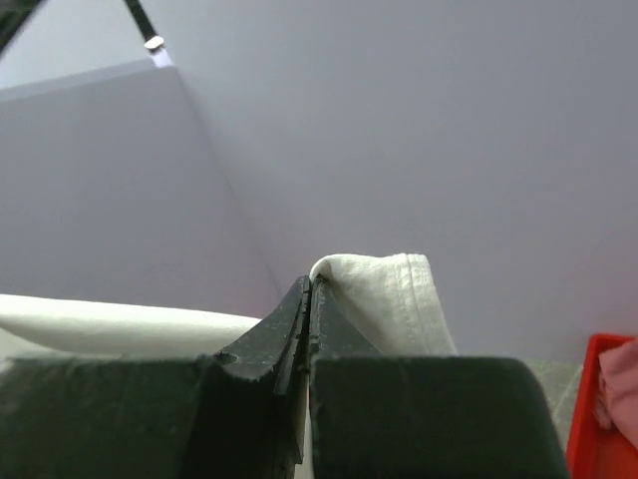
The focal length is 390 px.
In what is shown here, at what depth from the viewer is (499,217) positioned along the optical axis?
75.8cm

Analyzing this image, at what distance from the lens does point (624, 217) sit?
64.2 centimetres

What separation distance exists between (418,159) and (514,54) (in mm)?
248

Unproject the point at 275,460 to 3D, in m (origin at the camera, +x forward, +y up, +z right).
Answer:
(0.069, -0.039, -0.009)

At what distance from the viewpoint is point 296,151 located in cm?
95.1

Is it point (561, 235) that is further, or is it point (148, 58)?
point (148, 58)

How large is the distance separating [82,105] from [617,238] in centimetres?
109.2

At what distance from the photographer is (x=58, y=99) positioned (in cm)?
81.6

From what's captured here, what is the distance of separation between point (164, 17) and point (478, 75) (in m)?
0.762

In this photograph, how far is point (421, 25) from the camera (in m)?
0.658

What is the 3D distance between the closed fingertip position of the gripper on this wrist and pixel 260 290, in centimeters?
111.1

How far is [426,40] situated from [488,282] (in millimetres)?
502

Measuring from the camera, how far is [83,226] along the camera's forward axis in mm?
840

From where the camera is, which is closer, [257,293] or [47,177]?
[47,177]

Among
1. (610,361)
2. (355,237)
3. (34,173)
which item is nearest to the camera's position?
(610,361)

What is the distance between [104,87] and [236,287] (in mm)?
613

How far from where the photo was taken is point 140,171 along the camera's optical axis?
0.948 m

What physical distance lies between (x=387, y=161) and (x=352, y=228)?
21.1 cm

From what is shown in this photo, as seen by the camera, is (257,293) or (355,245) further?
(257,293)

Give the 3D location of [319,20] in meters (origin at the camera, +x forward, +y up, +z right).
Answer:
(0.746, 0.416, -0.014)

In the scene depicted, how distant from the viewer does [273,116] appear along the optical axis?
93.4 centimetres

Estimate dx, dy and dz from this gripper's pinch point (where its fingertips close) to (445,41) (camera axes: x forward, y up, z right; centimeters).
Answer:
(50.2, 34.7, 20.3)

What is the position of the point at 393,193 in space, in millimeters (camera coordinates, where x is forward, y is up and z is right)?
(863, 98, 145)

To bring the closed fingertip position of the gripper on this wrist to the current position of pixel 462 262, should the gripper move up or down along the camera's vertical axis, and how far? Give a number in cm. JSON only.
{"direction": "down", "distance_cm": 3.7}

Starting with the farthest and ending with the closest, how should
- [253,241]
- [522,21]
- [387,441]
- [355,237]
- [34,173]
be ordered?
[253,241] → [355,237] → [34,173] → [522,21] → [387,441]

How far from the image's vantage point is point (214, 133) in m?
1.076

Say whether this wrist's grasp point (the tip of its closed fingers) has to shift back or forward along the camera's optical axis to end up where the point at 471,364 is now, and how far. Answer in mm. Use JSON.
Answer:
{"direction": "back", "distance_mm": 116}
